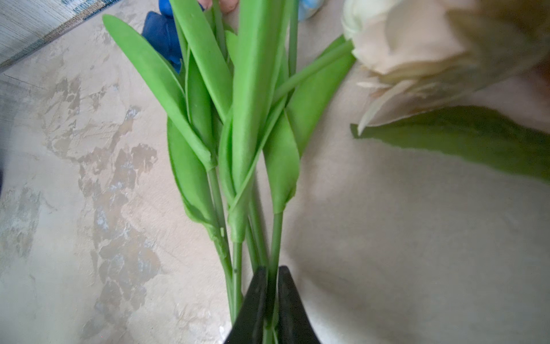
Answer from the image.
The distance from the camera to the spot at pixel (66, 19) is 0.319m.
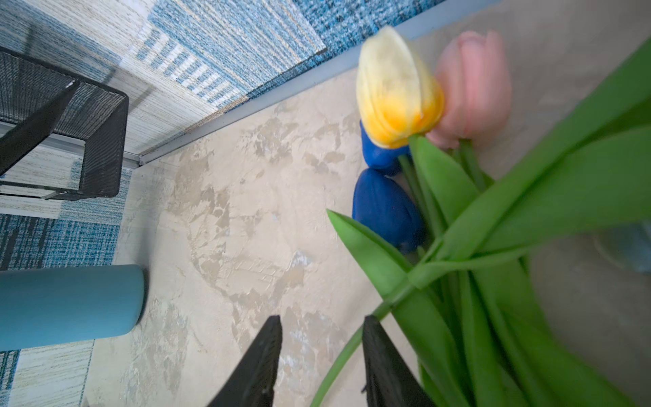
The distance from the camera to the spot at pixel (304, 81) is 0.237m.
